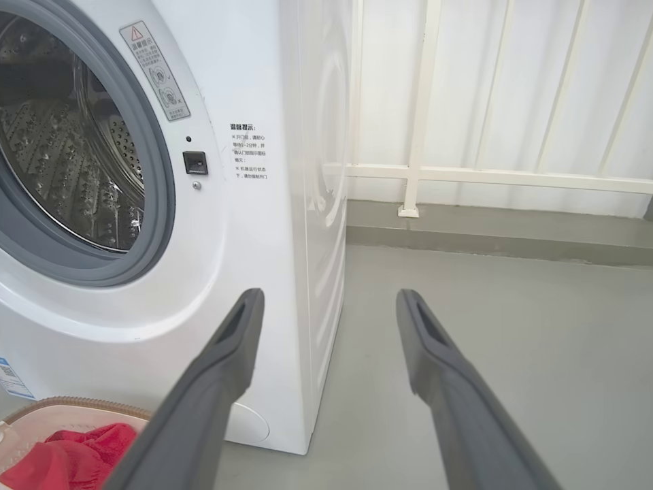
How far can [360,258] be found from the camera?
111.3 centimetres

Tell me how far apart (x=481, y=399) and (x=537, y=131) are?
1.319 metres

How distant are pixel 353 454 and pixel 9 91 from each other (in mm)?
766

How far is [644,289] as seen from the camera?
0.932m

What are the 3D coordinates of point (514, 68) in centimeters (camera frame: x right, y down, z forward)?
(58.0, -54.6, 107.7)

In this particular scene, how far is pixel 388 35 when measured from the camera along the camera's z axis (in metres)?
1.087

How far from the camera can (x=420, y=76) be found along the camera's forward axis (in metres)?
1.060

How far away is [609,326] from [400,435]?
62.9 centimetres

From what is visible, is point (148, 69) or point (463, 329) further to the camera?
point (463, 329)

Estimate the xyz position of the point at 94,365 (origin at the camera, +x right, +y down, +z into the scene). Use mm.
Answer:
(-355, 183, 483)

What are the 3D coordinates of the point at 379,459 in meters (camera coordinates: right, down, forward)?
(0.086, 0.348, 0.519)

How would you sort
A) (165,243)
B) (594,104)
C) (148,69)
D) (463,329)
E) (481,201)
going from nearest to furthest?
(148,69) → (165,243) → (463,329) → (594,104) → (481,201)

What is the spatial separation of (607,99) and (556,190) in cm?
31.5

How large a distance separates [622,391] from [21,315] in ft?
3.474

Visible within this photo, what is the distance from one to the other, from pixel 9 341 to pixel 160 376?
0.891 ft

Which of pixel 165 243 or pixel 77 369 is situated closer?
pixel 165 243

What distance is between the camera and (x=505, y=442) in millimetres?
59

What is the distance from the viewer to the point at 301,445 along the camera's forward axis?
48.7cm

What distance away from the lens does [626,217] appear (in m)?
1.229

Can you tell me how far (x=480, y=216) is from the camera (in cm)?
123.1

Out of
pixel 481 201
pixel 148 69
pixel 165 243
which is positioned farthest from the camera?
pixel 481 201

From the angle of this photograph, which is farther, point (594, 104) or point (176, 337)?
point (594, 104)

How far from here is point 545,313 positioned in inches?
33.50
